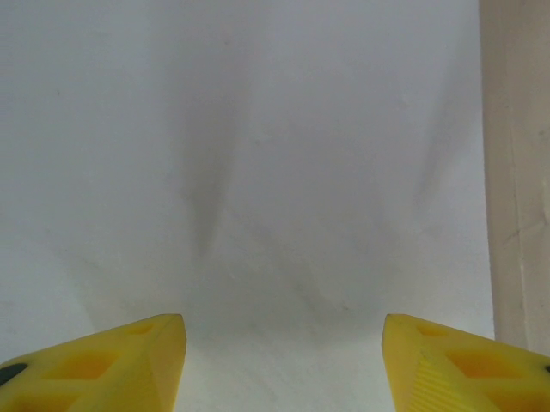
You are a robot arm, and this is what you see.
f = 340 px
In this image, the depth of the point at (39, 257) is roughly 3.7 inches.
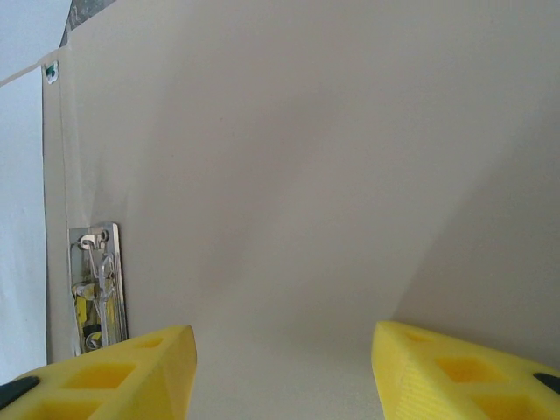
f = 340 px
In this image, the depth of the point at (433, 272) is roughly 3.5 inches.
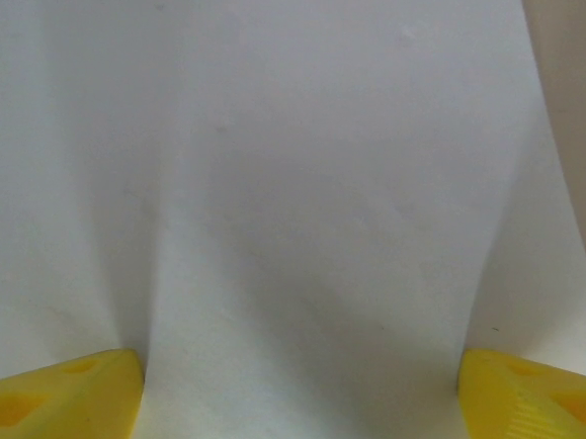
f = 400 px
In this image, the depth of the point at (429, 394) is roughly 3.7 inches.
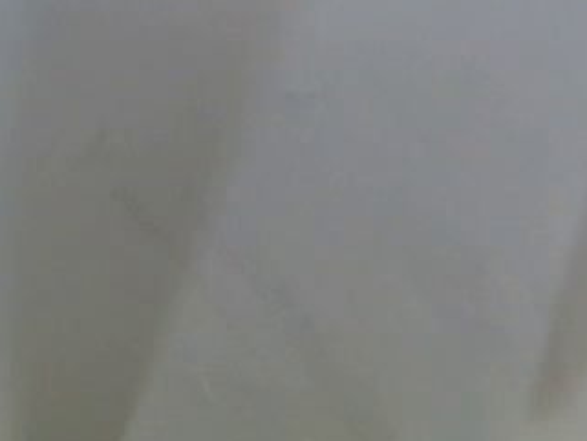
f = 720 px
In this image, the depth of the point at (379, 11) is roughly 3.6 inches.
